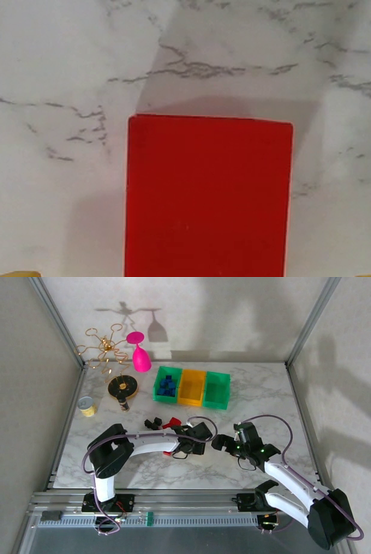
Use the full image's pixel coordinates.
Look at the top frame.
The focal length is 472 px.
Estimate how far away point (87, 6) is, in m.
0.11
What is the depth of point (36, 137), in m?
0.12
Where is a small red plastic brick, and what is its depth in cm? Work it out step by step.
Position in the image: (209, 216)
Opposite edges: (127, 220), (288, 225)
Apparent size = √((288 − 127)² + (225 − 220)²) = 161 px
Physical size ≈ 3.1 cm
Distance = focal length × physical size / apparent size = 472 × 3.1 / 161 = 9.1 cm
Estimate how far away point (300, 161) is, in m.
0.12
